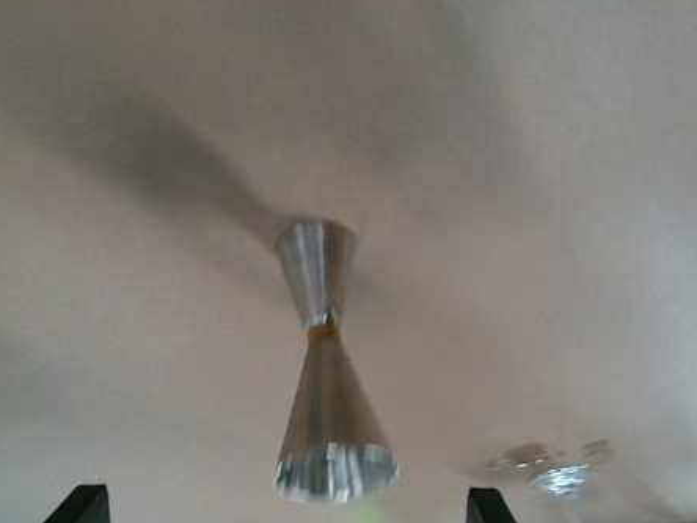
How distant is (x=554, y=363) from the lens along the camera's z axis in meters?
0.423

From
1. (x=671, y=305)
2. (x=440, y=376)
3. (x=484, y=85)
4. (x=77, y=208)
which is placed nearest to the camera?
(x=484, y=85)

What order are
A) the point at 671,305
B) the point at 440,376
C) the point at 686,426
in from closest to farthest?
the point at 671,305, the point at 440,376, the point at 686,426

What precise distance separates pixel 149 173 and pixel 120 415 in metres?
0.233

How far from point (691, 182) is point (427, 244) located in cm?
12.6

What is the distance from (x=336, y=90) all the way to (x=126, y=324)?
18.4cm

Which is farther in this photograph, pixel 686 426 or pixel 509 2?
pixel 686 426

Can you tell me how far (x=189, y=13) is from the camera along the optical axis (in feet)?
0.651

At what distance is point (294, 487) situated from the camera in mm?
227

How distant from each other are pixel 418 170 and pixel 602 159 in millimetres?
82

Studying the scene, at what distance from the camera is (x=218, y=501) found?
0.581 metres

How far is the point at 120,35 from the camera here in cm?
20.1

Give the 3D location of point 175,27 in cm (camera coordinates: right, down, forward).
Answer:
(-5.7, -7.7, 20.1)

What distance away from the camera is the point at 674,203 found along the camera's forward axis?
302 millimetres

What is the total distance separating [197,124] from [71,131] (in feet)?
0.155

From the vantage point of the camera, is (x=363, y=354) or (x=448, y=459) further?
(x=448, y=459)

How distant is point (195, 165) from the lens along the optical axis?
0.815 feet

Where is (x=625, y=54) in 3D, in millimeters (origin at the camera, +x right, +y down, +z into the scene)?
(102, -76, 231)

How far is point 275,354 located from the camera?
0.372 m

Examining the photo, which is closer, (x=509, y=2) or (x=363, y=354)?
(x=509, y=2)

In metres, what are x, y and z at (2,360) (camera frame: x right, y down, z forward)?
(-0.202, 0.058, 0.344)

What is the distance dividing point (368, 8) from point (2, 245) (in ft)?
0.632

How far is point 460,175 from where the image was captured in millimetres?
270
